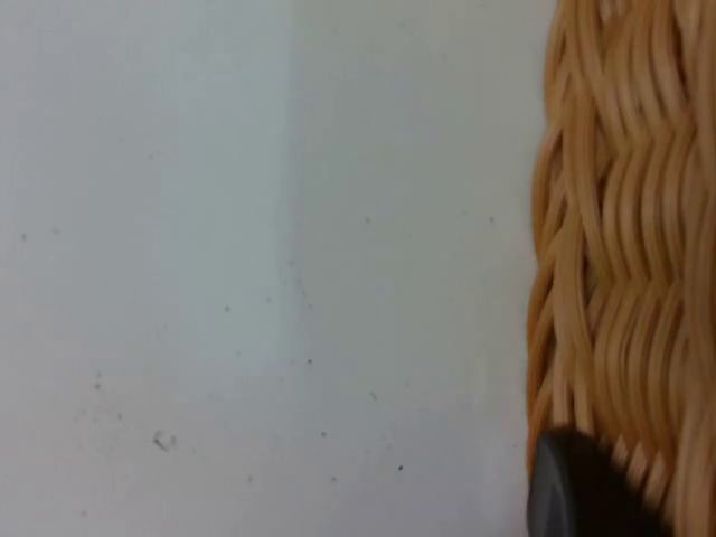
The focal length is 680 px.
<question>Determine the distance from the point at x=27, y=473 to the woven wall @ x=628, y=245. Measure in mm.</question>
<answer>96</answer>
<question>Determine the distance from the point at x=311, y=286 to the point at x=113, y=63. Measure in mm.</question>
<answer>47</answer>
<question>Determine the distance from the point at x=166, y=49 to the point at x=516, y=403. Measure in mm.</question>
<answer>90</answer>
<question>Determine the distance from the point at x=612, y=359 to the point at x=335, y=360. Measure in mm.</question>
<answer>46</answer>
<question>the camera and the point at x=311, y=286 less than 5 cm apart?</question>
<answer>no</answer>
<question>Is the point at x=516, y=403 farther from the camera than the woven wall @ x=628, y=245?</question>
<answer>yes</answer>
